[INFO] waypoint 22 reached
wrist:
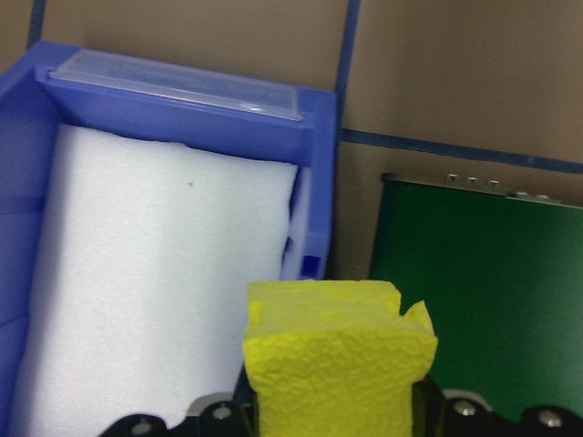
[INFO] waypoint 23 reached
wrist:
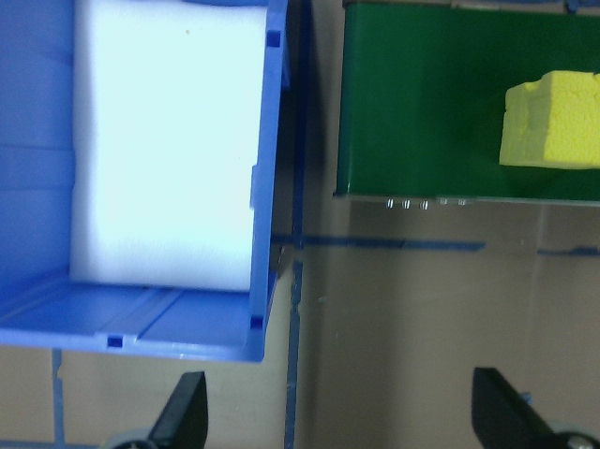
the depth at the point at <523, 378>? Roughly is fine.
about 19 inches

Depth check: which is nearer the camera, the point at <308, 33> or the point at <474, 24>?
the point at <474, 24>

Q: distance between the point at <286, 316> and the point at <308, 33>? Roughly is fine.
about 12 inches

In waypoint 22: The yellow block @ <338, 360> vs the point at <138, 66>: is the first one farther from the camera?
no

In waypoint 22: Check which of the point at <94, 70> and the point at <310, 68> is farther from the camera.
the point at <310, 68>

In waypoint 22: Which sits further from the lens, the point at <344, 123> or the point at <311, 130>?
the point at <344, 123>

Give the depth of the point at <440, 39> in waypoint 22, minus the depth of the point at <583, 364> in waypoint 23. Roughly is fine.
-5 inches

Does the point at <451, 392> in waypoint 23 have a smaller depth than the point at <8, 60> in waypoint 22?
no

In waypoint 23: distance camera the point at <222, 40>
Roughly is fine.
about 16 inches

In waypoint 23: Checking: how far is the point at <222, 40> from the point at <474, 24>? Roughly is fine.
about 9 inches

